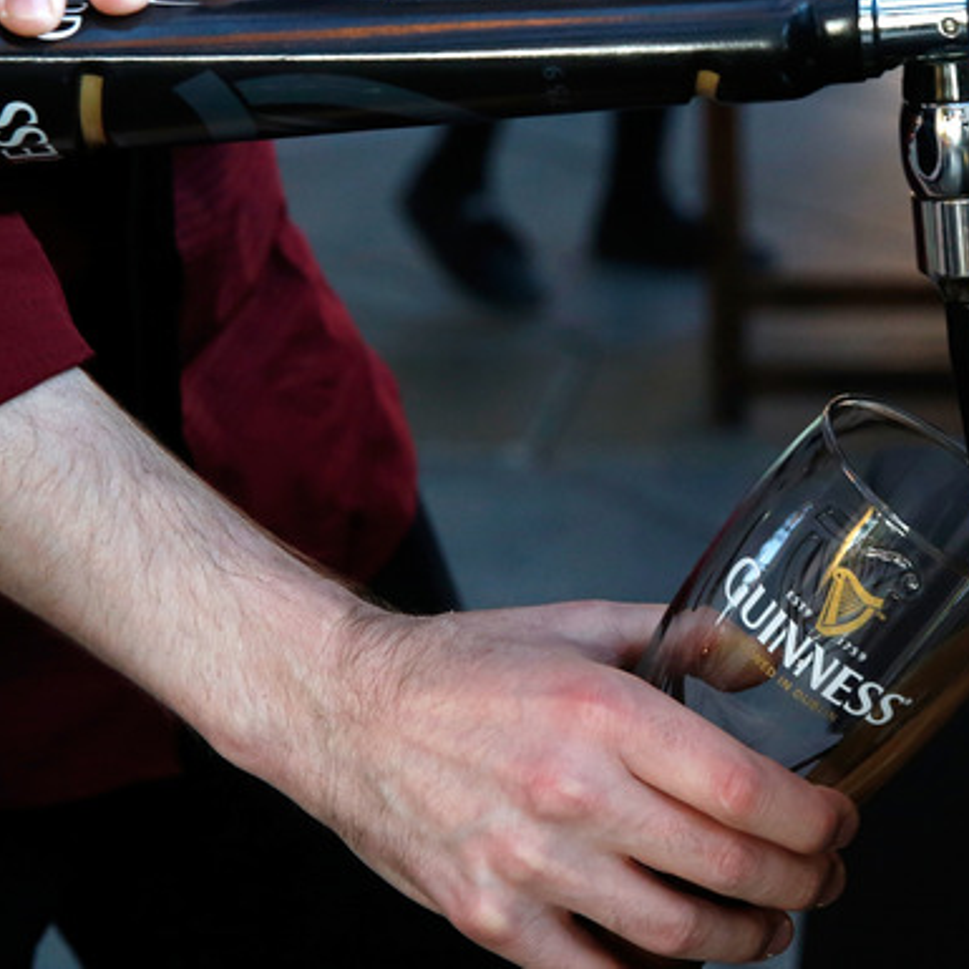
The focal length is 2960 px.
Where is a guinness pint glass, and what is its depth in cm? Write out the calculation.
Position in the image: (849, 597)
Opposite edges: (733, 733), (965, 461)
Span in pixels = sqrt((965 - 733)^2 + (733 - 461)^2) = 358 px
Real span ≈ 11.0 cm
Distance = focal length * real span / span in pixels = 2960 * 11.0 / 358 = 90.9 cm
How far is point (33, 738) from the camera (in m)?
1.219
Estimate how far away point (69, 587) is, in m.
0.988
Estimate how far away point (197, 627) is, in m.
0.977
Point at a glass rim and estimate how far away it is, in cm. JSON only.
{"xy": [957, 454], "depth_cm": 94.2}
